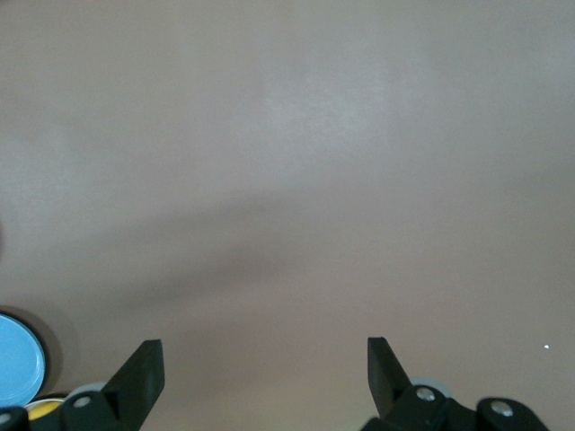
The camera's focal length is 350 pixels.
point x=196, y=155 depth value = 58 centimeters
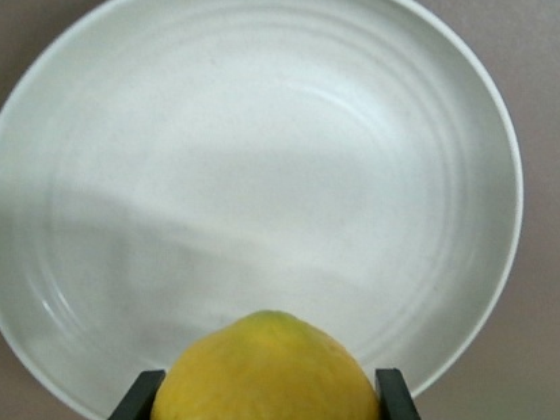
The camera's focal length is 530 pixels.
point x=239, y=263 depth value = 23 centimeters
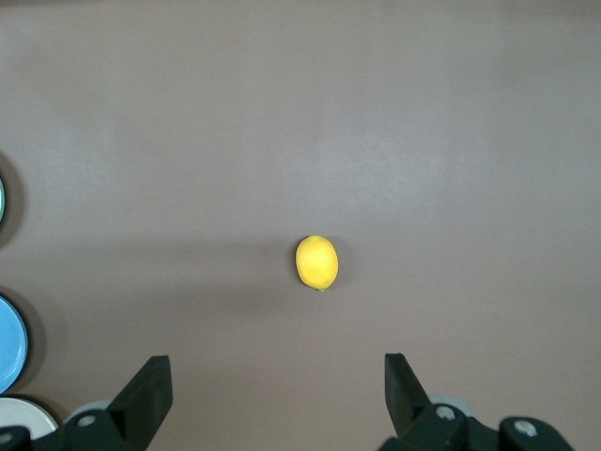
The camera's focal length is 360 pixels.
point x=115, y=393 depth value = 62 centimeters
